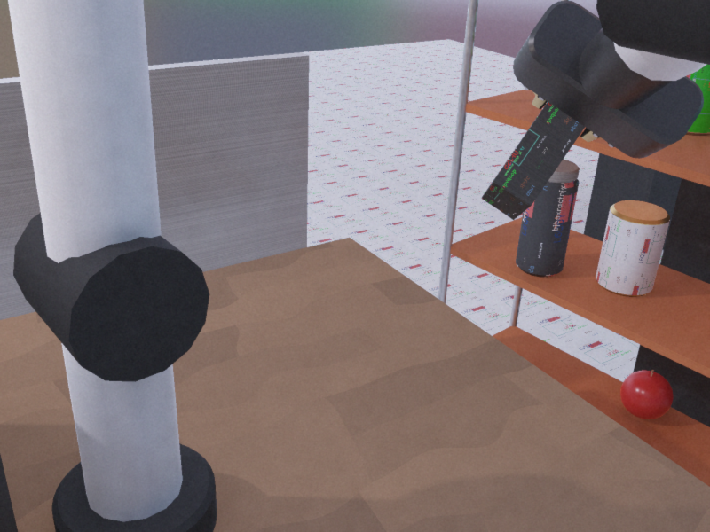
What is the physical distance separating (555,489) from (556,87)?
0.981ft

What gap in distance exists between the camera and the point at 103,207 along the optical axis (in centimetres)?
38.2

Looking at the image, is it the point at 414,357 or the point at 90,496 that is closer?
the point at 90,496

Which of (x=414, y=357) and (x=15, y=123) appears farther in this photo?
(x=15, y=123)

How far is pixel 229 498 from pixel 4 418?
21.1cm

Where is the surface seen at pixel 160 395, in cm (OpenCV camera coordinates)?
(-11.7, 7.8, 45.4)

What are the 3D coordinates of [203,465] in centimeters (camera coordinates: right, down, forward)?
(-10.6, 13.9, 52.7)

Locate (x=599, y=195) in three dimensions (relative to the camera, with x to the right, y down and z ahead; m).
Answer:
(0.861, -0.249, 2.653)

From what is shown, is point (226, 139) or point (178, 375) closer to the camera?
point (178, 375)

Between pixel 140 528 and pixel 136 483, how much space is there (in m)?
0.031

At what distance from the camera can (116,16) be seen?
350 mm

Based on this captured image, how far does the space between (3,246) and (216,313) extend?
0.893 feet

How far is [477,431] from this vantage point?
24.62 inches

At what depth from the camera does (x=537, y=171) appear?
2.059 feet

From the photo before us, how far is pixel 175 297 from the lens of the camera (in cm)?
41.4

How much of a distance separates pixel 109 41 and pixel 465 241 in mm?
825

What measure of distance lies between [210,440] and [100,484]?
14.2 cm

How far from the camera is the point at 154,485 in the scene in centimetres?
47.5

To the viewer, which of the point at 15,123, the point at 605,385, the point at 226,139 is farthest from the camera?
the point at 605,385

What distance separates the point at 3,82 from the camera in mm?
782

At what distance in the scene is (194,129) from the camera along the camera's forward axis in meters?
0.919

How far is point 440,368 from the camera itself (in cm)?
70.4

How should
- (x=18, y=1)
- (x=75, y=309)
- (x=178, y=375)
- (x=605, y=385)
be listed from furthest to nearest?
(x=605, y=385)
(x=178, y=375)
(x=75, y=309)
(x=18, y=1)
